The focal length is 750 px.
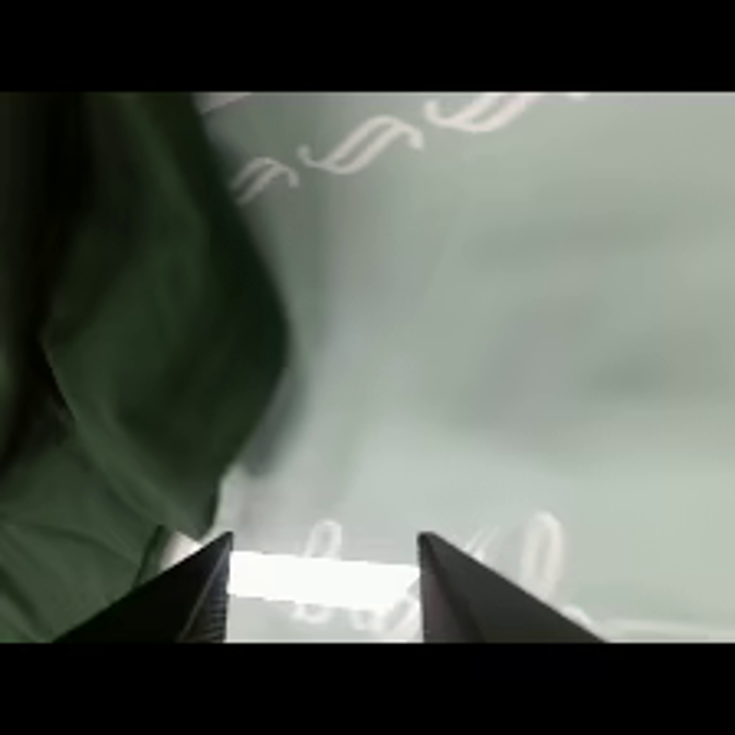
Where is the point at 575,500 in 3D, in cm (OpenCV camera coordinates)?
(6.0, 2.1, 17.5)

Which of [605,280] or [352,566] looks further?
[352,566]

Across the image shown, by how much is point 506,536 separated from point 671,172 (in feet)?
0.300

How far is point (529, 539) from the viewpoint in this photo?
0.185 metres

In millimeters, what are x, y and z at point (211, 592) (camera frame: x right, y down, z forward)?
(-24, 41, 168)

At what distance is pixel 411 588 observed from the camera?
21.2 cm

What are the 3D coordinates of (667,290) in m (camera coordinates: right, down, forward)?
(0.070, -0.024, 0.151)

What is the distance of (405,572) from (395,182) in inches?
4.15

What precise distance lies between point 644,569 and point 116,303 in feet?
0.507

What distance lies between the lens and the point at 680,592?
0.554 feet

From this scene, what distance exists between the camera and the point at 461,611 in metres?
0.156

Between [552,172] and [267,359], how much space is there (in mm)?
91

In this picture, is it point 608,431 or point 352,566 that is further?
point 352,566

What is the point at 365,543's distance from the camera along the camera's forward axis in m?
0.215

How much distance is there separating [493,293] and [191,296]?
0.084 m

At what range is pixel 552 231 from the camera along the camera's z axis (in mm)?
159

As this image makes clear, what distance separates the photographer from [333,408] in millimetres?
206

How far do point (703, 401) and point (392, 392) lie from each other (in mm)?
72

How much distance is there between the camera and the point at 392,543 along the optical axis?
0.688 ft

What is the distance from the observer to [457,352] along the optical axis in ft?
0.590
